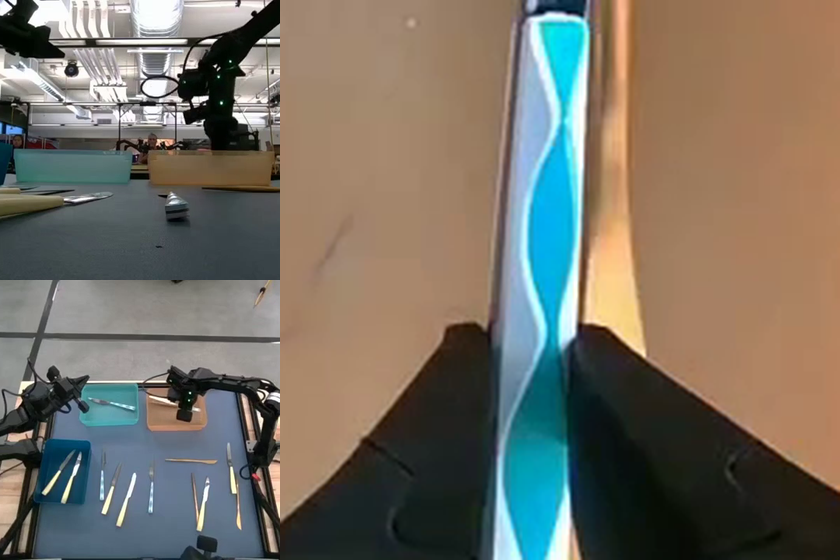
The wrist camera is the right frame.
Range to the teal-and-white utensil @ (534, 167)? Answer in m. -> 0.104 m
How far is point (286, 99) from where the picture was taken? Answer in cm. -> 14.1 cm
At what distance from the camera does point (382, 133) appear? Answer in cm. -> 14.6 cm
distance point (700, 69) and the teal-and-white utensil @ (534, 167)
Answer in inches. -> 2.4 in
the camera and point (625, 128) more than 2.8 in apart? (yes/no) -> yes
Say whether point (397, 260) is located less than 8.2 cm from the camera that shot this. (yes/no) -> no
